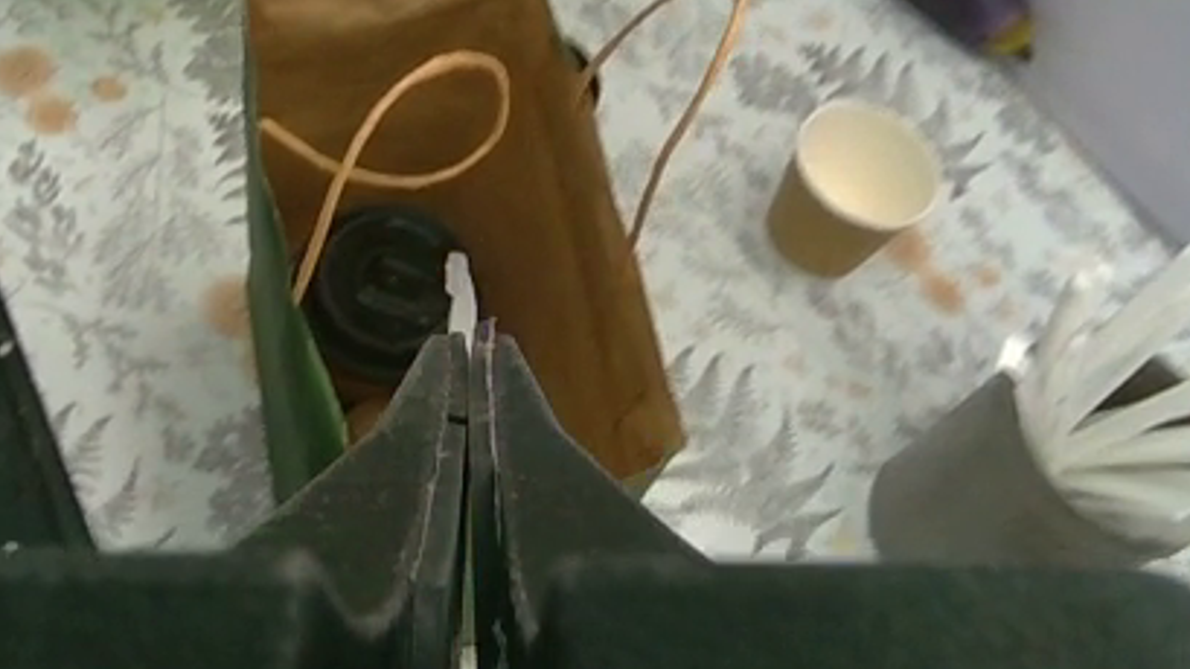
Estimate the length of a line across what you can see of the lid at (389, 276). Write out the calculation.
Real size ≈ 8.4 cm
Edges: (350, 373), (416, 211)
Apparent size = sqrt((416 - 350)^2 + (373 - 211)^2) = 175 px
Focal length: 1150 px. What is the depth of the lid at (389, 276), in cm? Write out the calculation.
Distance = focal length * real size / apparent size = 1150 * 8.4 / 175 = 55.2 cm
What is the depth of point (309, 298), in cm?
51.9
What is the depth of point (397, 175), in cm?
54.5
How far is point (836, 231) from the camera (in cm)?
66.0
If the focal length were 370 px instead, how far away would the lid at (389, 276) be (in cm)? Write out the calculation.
Distance = focal length * real size / apparent size = 370 * 8.4 / 175 = 17.8 cm
